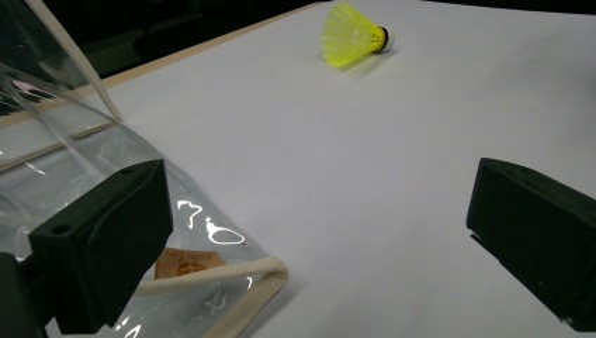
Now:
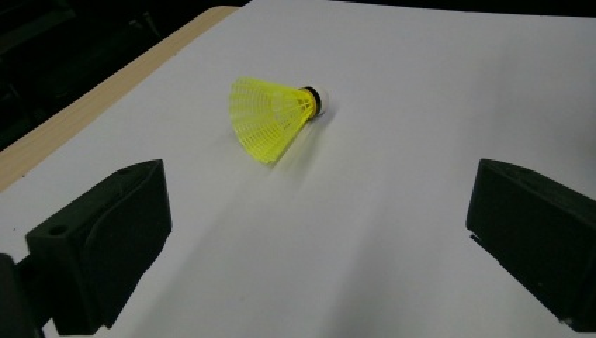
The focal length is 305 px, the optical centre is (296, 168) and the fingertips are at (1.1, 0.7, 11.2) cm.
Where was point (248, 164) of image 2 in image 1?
[325, 70]
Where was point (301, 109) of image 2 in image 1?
[372, 41]
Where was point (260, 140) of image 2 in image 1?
[338, 57]
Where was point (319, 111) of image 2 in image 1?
[384, 48]
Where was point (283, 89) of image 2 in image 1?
[365, 22]
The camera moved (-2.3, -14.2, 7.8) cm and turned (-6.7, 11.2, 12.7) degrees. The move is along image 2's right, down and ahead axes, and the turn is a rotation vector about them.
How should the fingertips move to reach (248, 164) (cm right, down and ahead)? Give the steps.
Same point in image 1: (325, 70)
Lens distortion: small
Without the rotation = (325, 70) rotated by (6.7, -11.2, -12.7) degrees = (238, 31)
Shift in y = 31 − 164 = -133 px
Pixels from centre = 31 − 168 = -137 px
Depth = (focal length × move down − pixels from centre × move ahead) ÷ shift = (305 × (-14.2) − (-137) × 7.8) ÷ (-133) = (-4331 − (-1068.6)) ÷ (-133) = -3262.4 ÷ (-133) = 24.5 cm
Right of the camera = (x − centre x) × depth ÷ focal length = (248 − 296) × 24.5 ÷ 305 = -3.9 cm
Down from the camera = (y − centre y) × depth ÷ focal length = (164 − 168) × 24.5 ÷ 305 = -0.3 cm
Offset = (right, down, depth) − fingertips = (-3.9, -0.3, 24.5) − (1.1, 0.7, 11.2) = (-5.0, -1.0, 13.3) cm
Between the fingers? no
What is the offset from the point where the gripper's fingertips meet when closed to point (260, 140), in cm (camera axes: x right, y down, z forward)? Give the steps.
Same point in image 1: (338, 57)
Lens distortion: small
Without the rotation = (338, 57) rotated by (6.7, -11.2, -12.7) degrees = (248, 15)
Shift in y = 15 − 140 = -125 px
Pixels from centre = 15 − 168 = -153 px
Depth = (focal length × move down − pixels from centre × move ahead) ÷ shift = (305 × (-14.2) − (-153) × 7.8) ÷ (-125) = (-4331 − (-1193.4)) ÷ (-125) = -3137.6 ÷ (-125) = 25.1 cm
Right of the camera = (x − centre x) × depth ÷ focal length = (260 − 296) × 25.1 ÷ 305 = -3.0 cm
Down from the camera = (y − centre y) × depth ÷ focal length = (140 − 168) × 25.1 ÷ 305 = -2.3 cm
Offset = (right, down, depth) − fingertips = (-3.0, -2.3, 25.1) − (1.1, 0.7, 11.2) = (-4.1, -3.0, 13.9) cm
Between the fingers? no
